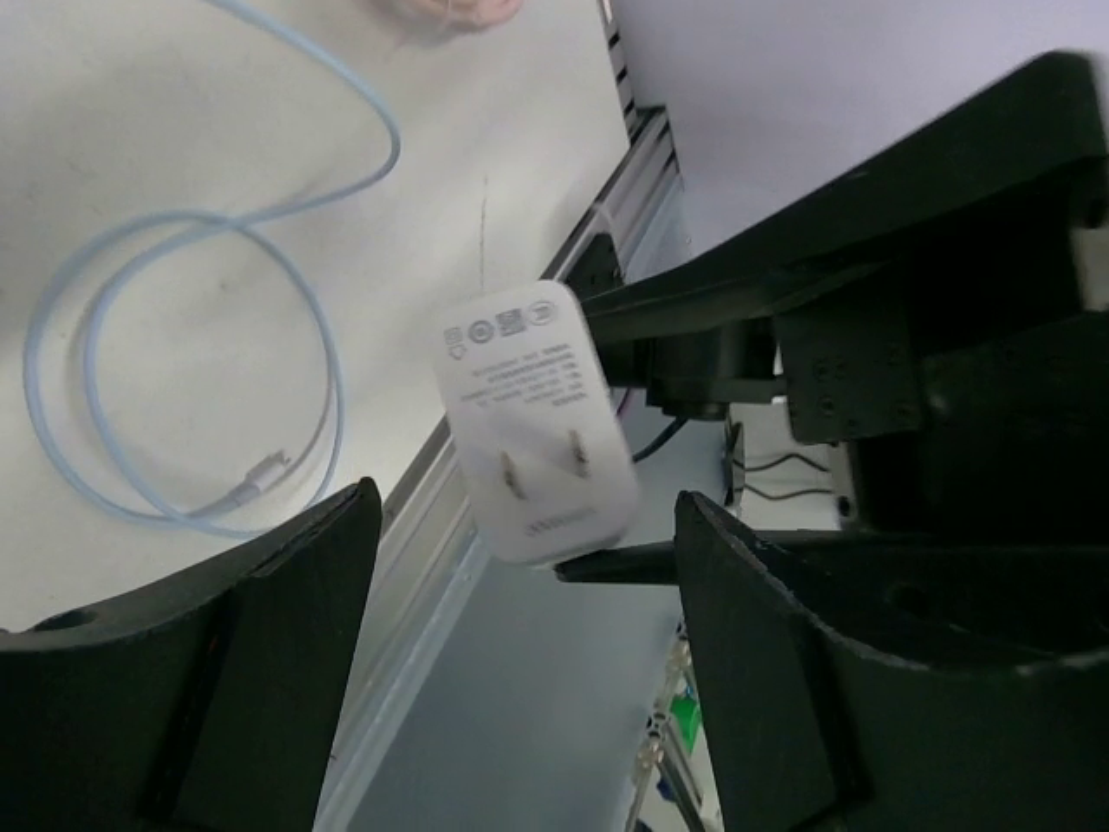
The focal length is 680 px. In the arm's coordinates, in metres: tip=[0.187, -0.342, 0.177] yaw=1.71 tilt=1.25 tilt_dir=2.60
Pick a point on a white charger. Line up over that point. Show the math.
White charger: at (544, 458)
Where the gripper would land: (107, 455)
Gap right in the image: about -0.014 m (measured parallel to the ground, though from here the point appears right of the landing spot)
Gap up in the image: about 0.011 m
Image right, in the arm's axes = (cos(yaw), sin(yaw)) = (cos(1.71), sin(1.71)) = (-0.139, 0.990)
Image up, in the arm's axes = (-sin(yaw), cos(yaw)) = (-0.990, -0.139)
Move = gap right * image right + gap up * image up = -0.014 * (-0.139, 0.990) + 0.011 * (-0.990, -0.139) = (-0.009, -0.015) m
New position = tip + move = (0.187, -0.342) + (-0.009, -0.015) = (0.178, -0.357) m
Distance to move = sqrt((-0.009)^2 + (-0.015)^2) = 0.017 m
Lined up before moving (within 0.02 m)? 0.017 < 0.02, so yes
